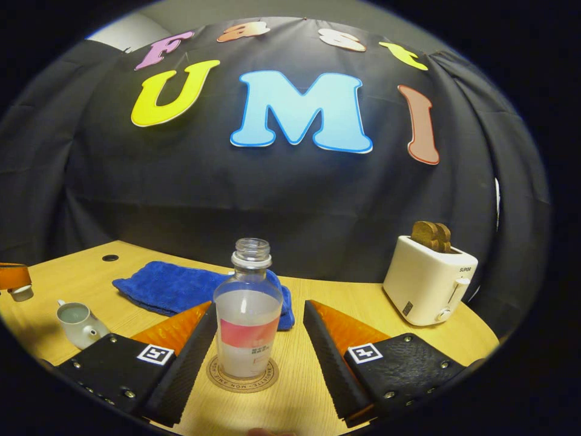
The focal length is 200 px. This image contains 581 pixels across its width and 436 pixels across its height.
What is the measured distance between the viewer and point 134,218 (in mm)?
496

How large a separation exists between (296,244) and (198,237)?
27.0 cm

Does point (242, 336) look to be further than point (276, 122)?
No

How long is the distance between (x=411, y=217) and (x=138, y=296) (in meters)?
0.639

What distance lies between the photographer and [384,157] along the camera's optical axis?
423 millimetres

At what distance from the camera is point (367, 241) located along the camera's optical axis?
1.503 ft

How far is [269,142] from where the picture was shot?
1.440ft

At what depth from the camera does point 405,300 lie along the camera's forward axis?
30.0 cm

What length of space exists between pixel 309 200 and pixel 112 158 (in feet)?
2.377

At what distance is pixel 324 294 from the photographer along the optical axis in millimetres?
402

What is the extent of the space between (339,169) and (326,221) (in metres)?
0.145

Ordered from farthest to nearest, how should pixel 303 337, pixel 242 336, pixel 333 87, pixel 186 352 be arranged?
pixel 333 87
pixel 303 337
pixel 242 336
pixel 186 352

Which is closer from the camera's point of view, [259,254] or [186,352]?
[186,352]

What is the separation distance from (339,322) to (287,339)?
0.197 m

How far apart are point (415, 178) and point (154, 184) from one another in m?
0.738

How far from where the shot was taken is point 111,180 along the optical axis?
0.474m

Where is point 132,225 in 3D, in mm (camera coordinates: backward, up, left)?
(-504, -26, 535)

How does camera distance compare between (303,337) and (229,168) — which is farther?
(229,168)

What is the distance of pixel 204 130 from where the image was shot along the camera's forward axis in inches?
17.33

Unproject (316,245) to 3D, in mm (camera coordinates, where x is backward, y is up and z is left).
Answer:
(-470, -76, -64)

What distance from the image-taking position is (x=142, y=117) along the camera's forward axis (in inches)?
16.71

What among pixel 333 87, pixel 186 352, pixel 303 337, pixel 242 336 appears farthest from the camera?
pixel 333 87

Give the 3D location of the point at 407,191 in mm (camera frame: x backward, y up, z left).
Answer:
(-430, 77, -304)
